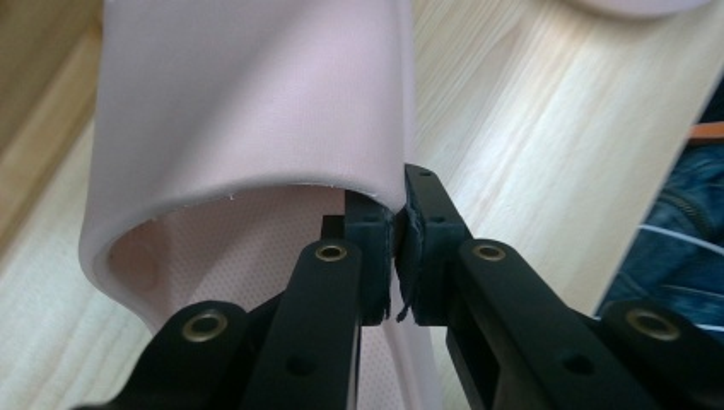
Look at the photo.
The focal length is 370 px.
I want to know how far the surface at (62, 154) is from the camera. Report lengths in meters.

0.197 m.

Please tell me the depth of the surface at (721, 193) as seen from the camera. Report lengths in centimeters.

24.0 cm.

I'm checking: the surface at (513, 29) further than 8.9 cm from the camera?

Yes.

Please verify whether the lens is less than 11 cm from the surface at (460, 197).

No.

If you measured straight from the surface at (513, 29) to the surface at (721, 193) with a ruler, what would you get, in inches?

6.9 in.

